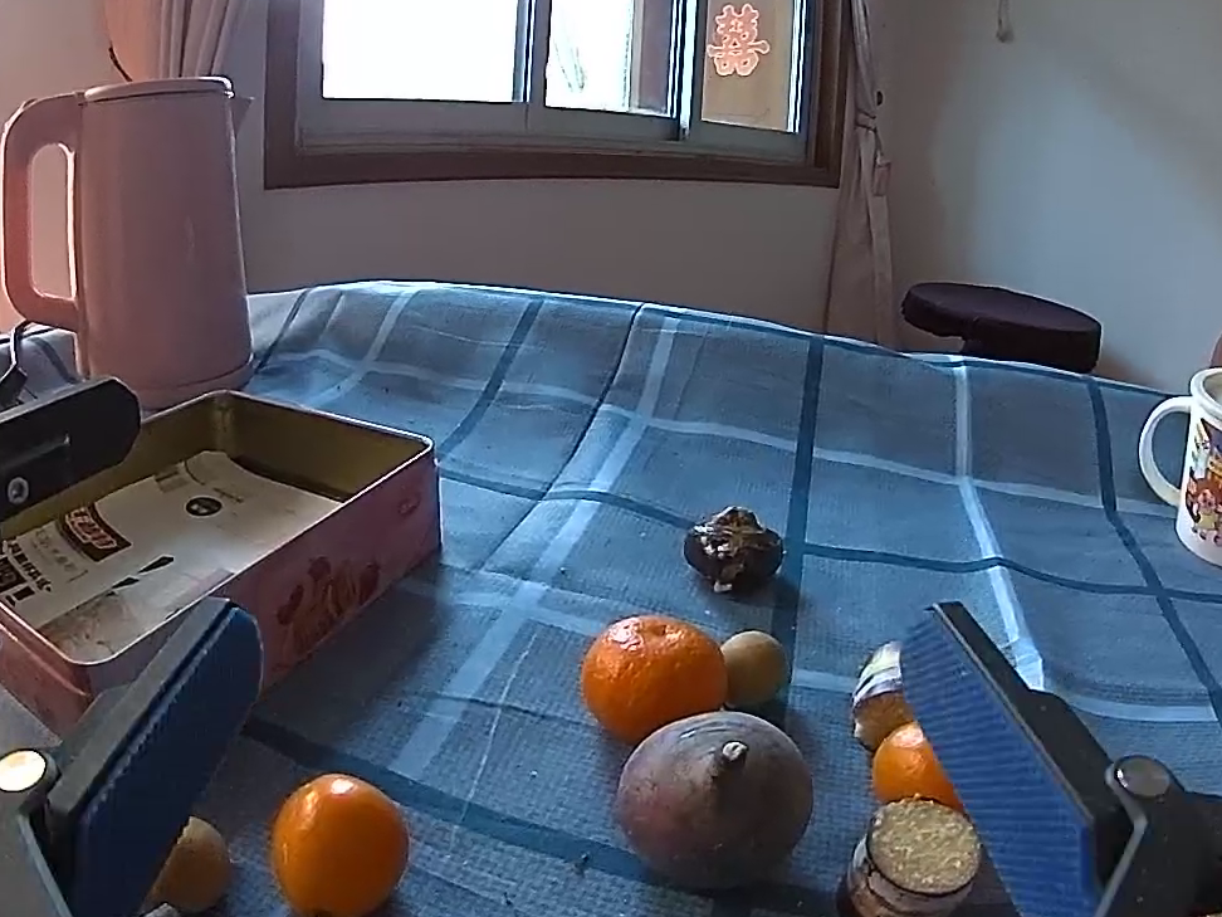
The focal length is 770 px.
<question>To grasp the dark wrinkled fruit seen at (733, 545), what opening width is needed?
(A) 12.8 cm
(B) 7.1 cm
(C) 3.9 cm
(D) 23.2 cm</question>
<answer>(C)</answer>
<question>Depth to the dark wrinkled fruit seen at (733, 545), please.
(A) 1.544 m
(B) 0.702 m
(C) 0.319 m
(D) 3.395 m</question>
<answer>(C)</answer>
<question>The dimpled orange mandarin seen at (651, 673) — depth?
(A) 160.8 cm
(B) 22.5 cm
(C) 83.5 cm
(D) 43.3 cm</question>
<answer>(B)</answer>
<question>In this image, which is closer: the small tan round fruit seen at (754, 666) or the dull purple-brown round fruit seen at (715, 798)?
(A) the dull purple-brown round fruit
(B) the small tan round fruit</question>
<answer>(A)</answer>
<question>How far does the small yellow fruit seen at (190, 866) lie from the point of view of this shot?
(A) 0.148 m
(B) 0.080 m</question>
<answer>(A)</answer>
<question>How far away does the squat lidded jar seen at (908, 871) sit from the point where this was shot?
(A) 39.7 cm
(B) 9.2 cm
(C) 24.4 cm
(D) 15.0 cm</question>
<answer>(D)</answer>
